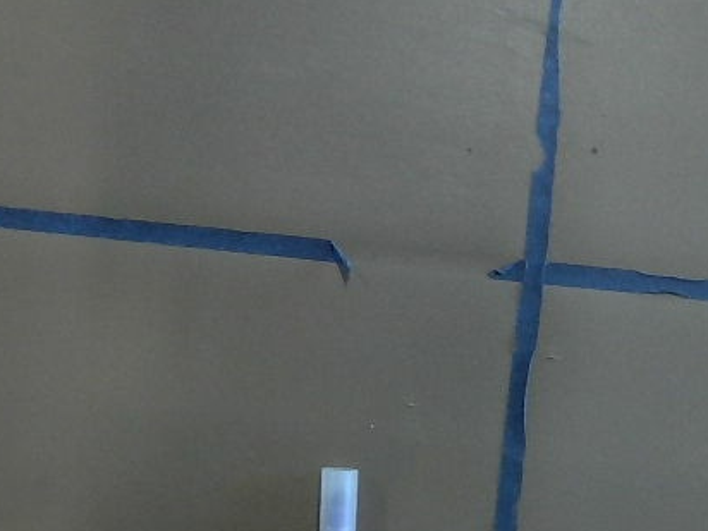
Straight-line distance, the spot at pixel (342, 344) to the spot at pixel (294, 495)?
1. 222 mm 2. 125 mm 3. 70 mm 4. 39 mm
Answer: 3.
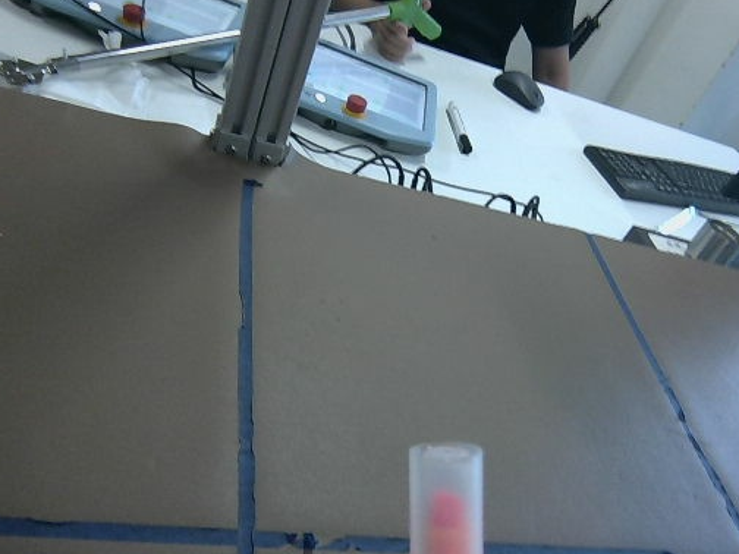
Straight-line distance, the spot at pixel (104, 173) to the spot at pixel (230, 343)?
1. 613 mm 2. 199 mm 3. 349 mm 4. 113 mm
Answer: 2.
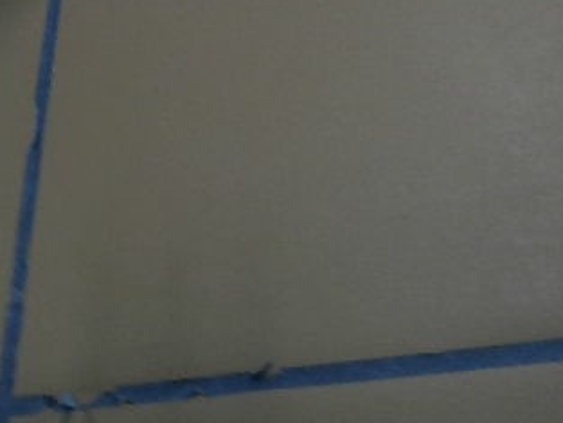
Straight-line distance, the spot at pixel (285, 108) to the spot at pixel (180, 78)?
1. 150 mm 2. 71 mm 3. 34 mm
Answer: 2.
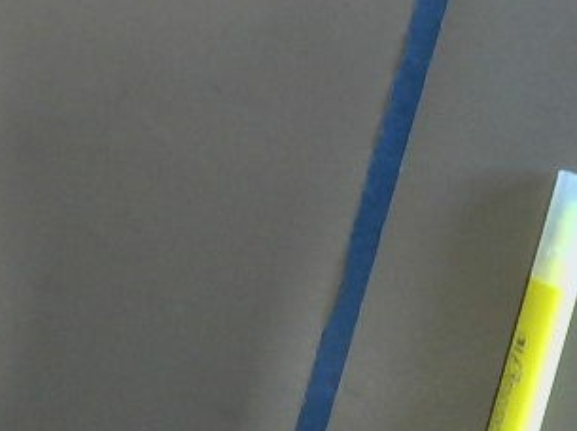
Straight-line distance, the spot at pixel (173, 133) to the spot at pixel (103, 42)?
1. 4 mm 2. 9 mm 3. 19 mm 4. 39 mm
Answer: 4.
